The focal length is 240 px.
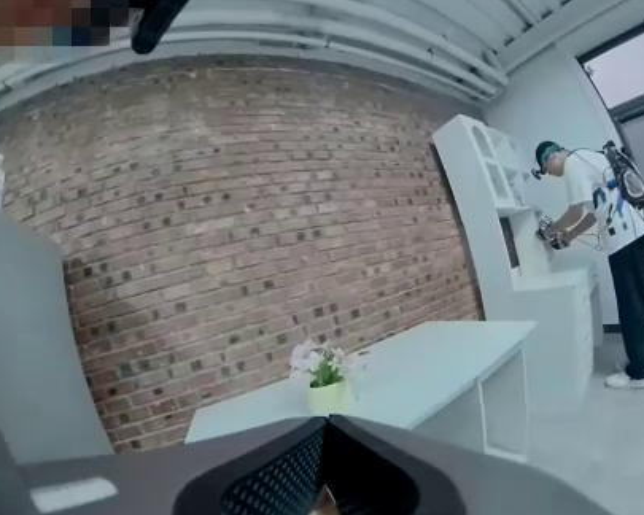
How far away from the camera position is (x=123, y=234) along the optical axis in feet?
2.66

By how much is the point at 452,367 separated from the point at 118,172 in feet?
4.83

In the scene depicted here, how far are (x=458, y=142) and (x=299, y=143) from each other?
1001 millimetres

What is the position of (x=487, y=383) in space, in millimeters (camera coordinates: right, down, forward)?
(727, 525, 822)

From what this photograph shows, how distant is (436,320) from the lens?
49.90 inches

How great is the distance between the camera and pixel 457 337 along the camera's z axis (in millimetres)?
853

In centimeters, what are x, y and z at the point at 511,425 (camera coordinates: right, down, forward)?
(85.1, 70.8, 72.8)

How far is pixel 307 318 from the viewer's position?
100.4cm

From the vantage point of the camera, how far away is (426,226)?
4.597 ft

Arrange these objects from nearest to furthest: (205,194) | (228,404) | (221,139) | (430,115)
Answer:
(228,404), (205,194), (221,139), (430,115)

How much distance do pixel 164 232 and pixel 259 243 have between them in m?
0.39

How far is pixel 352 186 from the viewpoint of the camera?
4.117 feet

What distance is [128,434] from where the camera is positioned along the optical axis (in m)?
0.62

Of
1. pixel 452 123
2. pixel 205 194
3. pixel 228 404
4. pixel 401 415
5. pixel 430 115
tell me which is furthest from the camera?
pixel 430 115

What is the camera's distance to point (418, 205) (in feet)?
4.64

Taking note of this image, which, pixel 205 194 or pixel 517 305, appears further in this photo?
pixel 517 305

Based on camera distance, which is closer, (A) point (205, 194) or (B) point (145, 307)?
(B) point (145, 307)

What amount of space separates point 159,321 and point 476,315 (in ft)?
5.84

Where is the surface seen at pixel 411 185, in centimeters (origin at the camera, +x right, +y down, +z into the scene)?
(54.1, -45.5, 142.9)

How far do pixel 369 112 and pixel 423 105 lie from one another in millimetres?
639

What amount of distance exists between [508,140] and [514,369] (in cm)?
184.1

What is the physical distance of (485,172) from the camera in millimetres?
1272

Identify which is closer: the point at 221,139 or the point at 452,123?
the point at 221,139
